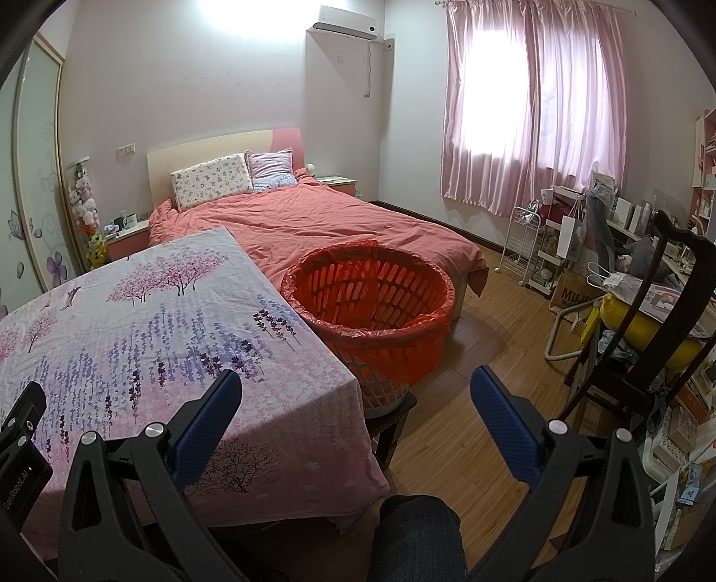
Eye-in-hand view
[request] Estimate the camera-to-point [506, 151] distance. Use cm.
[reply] ~187.2 cm.
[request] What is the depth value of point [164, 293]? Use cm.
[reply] ~36.4 cm.
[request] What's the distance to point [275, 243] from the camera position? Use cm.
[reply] ~117.5 cm.
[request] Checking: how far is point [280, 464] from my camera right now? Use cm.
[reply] ~23.8 cm.
